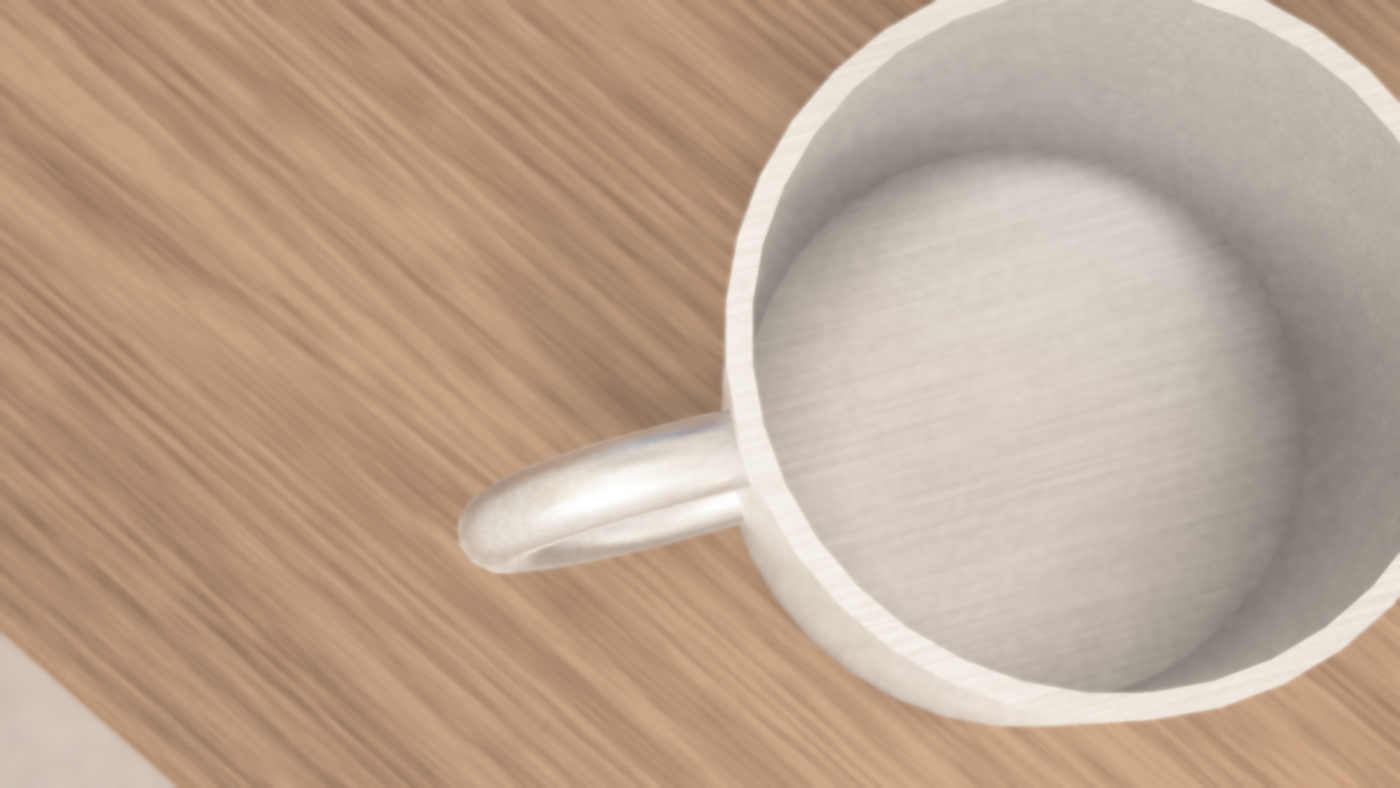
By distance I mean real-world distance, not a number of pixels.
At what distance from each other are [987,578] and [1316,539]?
4.9cm

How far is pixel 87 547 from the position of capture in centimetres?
35.4

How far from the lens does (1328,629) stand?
0.271m

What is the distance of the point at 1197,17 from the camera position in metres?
0.287

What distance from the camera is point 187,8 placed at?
0.366 meters

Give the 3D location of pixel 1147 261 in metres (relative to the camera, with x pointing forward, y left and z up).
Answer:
(0.356, -0.066, 0.020)

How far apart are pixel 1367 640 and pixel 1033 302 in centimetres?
7.0

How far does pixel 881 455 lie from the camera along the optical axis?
1.153 ft

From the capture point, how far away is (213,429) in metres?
0.356

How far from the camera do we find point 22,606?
35.3 cm

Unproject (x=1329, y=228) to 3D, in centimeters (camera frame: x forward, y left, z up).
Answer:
(31.6, -8.3, 2.2)

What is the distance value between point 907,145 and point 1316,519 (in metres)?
0.077

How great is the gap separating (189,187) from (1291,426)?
0.552 ft

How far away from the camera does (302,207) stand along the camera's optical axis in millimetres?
361

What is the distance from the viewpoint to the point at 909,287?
35.5cm

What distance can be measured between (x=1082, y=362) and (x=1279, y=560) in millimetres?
40

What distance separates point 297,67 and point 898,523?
0.114 m

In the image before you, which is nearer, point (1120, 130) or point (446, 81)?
point (1120, 130)

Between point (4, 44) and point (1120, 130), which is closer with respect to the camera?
point (1120, 130)

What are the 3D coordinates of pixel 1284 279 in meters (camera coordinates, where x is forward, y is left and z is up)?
(0.343, -0.084, 0.016)
